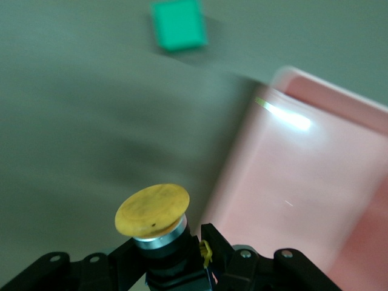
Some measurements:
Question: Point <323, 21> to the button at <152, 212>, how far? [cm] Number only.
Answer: 32.9

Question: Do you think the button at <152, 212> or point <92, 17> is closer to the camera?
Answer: button at <152, 212>

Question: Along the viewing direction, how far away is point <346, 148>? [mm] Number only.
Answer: 338

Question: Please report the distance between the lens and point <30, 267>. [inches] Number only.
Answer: 3.9

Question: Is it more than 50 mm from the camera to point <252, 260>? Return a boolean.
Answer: True

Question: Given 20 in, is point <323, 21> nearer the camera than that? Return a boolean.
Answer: True

